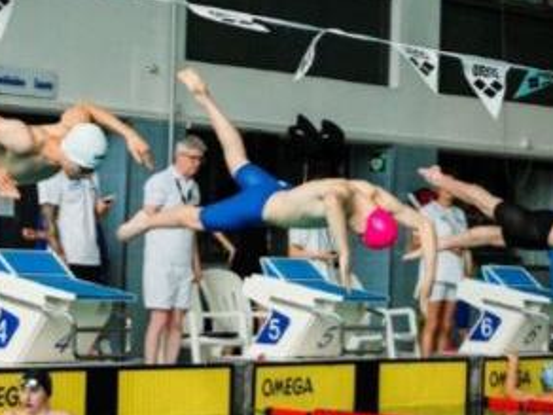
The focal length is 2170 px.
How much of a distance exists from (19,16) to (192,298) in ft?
9.09

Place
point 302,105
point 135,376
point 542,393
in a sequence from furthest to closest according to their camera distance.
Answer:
point 302,105 → point 542,393 → point 135,376

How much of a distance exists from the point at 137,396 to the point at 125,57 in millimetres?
4685

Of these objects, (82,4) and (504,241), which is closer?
(504,241)

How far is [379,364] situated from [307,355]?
0.54 meters

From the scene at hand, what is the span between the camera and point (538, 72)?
17564 millimetres

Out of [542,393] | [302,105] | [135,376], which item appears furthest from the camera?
[302,105]

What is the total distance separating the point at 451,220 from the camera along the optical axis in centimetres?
1730

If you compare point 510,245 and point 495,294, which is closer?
point 510,245

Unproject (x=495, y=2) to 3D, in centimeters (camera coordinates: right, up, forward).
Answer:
(216, 202, 2151)

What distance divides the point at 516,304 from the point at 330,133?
252cm

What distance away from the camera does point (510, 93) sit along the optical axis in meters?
21.6

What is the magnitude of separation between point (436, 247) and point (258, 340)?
3.05 meters

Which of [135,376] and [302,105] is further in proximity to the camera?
[302,105]

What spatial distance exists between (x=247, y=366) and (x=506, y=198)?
29.0 feet

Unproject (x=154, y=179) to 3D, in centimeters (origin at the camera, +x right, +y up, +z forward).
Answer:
(-84, 19, 1489)

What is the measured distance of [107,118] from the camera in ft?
34.6

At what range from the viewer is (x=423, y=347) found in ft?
57.2

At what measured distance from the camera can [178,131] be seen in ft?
58.5

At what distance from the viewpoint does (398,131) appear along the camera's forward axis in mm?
20129

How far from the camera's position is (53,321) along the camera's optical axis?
44.0ft

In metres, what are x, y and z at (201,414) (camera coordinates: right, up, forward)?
(-0.47, -1.31, 13.73)

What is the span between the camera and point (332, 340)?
51.0 ft
